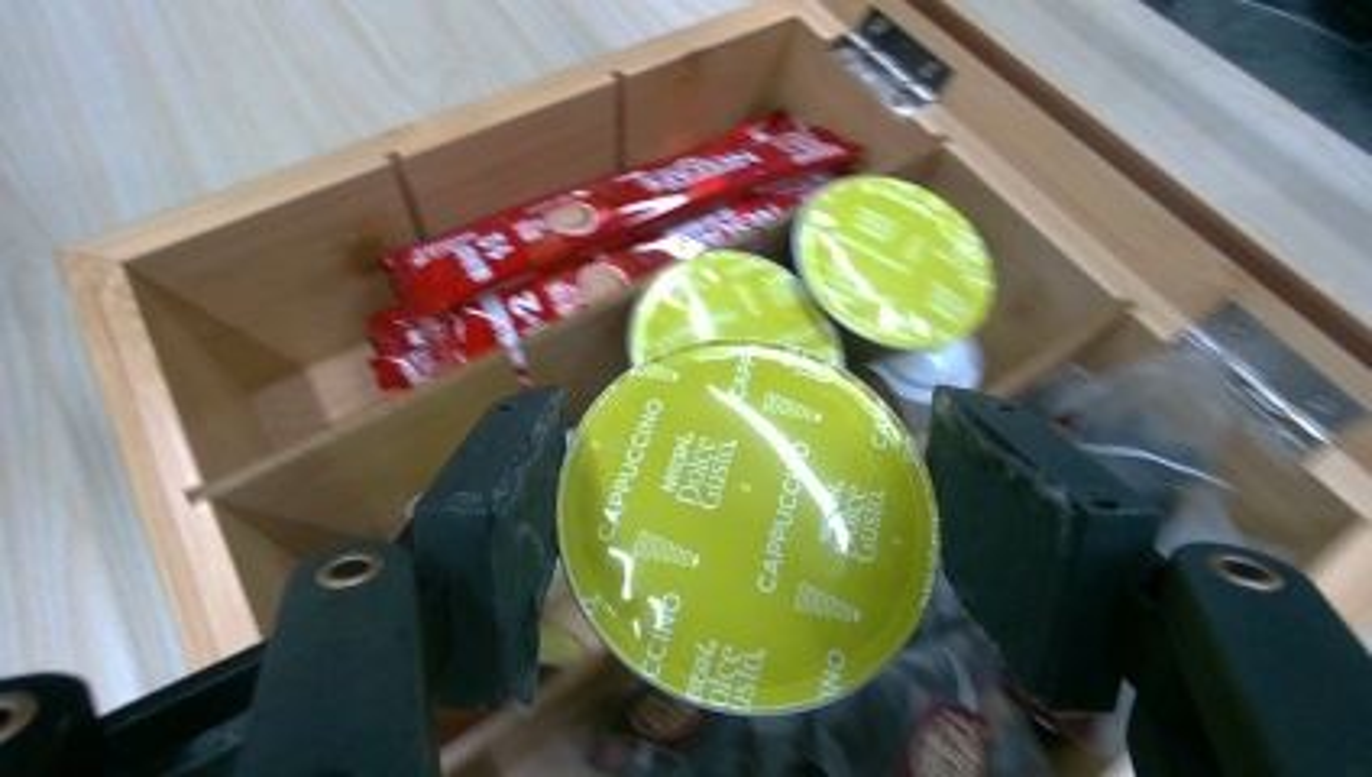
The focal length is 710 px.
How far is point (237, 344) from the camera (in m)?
0.203
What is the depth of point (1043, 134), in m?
0.196
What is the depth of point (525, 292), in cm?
19.3
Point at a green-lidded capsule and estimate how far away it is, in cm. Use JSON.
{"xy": [745, 526], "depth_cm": 8.2}
